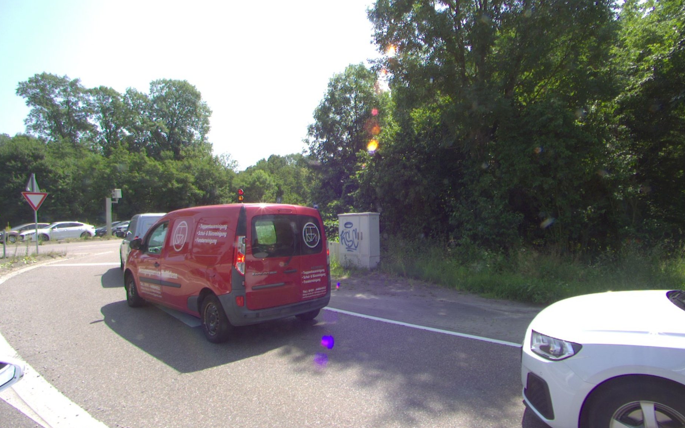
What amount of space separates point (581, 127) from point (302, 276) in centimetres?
986

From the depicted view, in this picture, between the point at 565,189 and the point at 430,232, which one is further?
the point at 430,232

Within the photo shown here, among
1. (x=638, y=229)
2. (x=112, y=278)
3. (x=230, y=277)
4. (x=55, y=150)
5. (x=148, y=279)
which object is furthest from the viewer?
(x=55, y=150)

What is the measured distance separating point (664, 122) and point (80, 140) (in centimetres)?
6409

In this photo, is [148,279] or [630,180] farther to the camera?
[630,180]

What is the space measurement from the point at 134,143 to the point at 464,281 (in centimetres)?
6462

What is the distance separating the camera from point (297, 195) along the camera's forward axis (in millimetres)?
77120

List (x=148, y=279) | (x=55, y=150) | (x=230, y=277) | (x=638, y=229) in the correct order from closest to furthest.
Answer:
(x=230, y=277) < (x=148, y=279) < (x=638, y=229) < (x=55, y=150)

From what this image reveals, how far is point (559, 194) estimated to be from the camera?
36.1 ft

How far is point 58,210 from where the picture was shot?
4483 centimetres

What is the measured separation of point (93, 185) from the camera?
47.3 m

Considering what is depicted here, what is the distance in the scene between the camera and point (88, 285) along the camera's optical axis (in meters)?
8.87

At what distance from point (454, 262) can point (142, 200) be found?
49.3m

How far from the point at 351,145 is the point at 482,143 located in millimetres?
7874

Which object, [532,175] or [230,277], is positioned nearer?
[230,277]

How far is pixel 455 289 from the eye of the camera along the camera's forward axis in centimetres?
825

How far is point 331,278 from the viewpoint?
5.52 meters

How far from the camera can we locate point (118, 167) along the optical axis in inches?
1855

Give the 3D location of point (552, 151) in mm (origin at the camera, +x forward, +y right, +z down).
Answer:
(9810, 5673, -1623)

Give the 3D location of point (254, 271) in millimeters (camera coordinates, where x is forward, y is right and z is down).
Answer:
(4529, -1094, 686)

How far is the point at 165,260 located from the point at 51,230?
89.4 feet

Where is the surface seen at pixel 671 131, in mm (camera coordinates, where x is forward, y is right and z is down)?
(12810, 11635, -2812)

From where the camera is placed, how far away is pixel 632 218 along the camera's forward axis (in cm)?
1294
